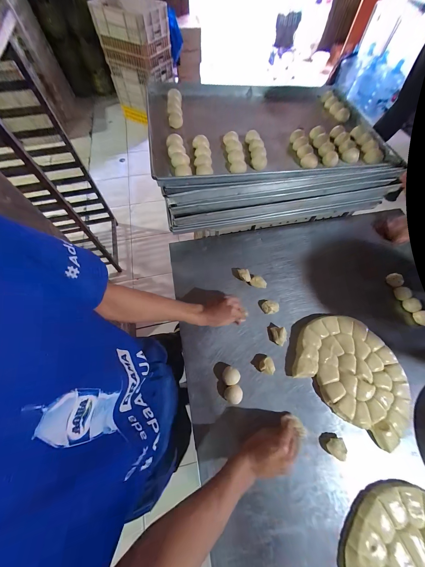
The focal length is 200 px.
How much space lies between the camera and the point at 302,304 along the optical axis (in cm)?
60.7

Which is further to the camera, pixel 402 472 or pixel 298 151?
pixel 298 151

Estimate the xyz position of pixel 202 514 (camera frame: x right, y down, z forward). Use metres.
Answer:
(-0.016, 0.354, 0.307)

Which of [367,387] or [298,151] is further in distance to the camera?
[298,151]

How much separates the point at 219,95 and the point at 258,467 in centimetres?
110.8

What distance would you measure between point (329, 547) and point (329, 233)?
79.6cm

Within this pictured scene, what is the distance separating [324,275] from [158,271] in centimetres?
129.8

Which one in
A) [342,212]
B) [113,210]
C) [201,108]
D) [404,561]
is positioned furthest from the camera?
[113,210]

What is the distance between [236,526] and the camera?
403 mm

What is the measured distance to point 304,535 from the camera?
1.300 ft

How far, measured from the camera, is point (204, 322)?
19.90 inches

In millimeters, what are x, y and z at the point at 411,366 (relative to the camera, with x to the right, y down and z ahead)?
(543, 226, 545)

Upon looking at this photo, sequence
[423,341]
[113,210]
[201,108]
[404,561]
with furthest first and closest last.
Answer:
[113,210]
[201,108]
[423,341]
[404,561]

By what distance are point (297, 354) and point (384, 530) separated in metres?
0.343

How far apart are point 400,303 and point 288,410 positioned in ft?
1.603

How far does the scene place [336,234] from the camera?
0.719 meters

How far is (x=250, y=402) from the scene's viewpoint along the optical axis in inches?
19.34

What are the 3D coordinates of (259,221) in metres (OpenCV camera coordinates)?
(0.158, -0.208, 0.671)

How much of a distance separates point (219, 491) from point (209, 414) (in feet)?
0.486

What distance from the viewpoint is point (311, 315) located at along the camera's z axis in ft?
1.948

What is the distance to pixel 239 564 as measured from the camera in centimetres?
38.1

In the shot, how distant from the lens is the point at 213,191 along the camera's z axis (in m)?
0.532

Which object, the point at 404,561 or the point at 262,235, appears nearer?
the point at 404,561
